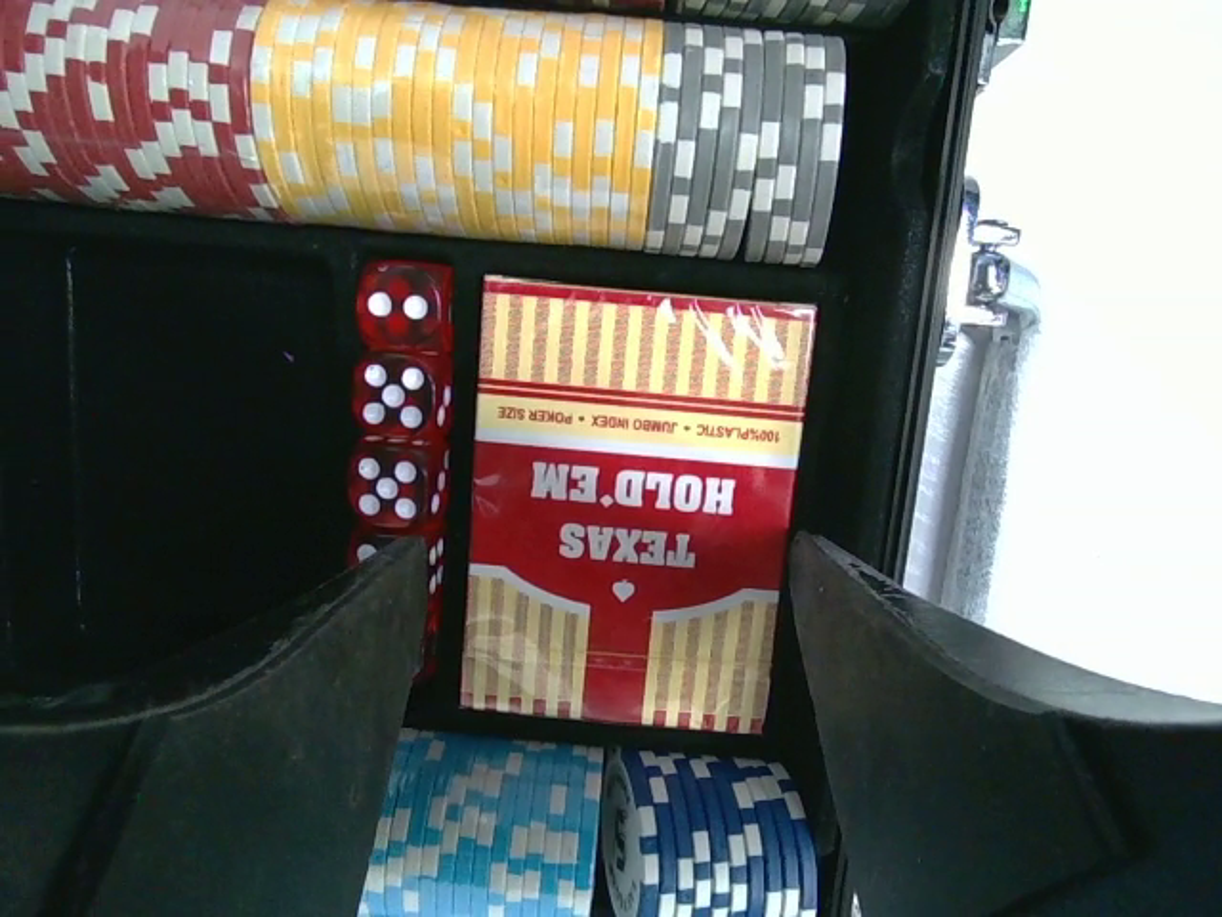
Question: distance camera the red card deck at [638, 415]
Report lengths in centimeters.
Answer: Its depth is about 14.7 cm.

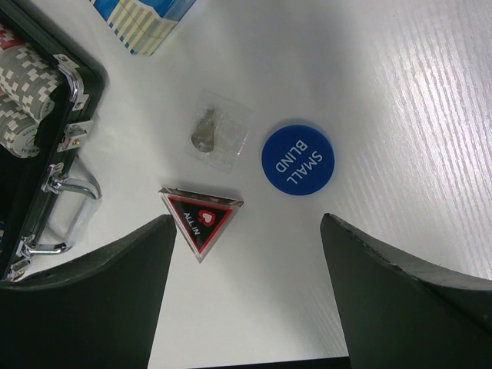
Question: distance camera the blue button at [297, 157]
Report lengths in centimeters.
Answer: Its depth is about 19.9 cm.

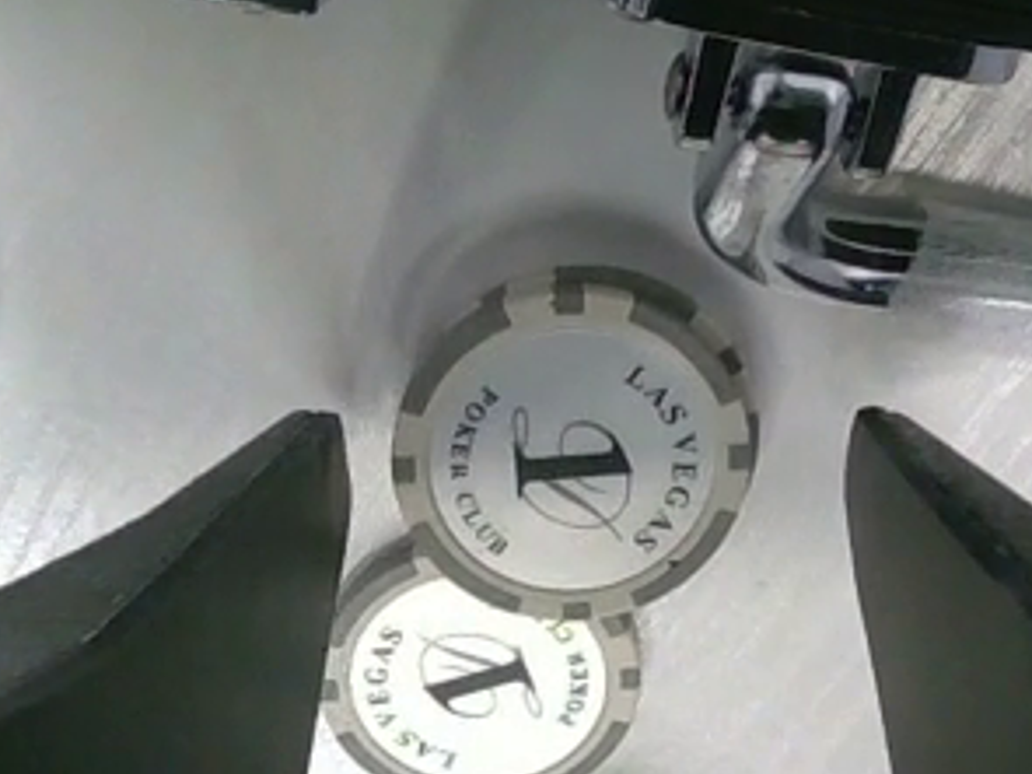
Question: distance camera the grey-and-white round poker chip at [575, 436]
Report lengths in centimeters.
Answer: Its depth is about 15.7 cm.

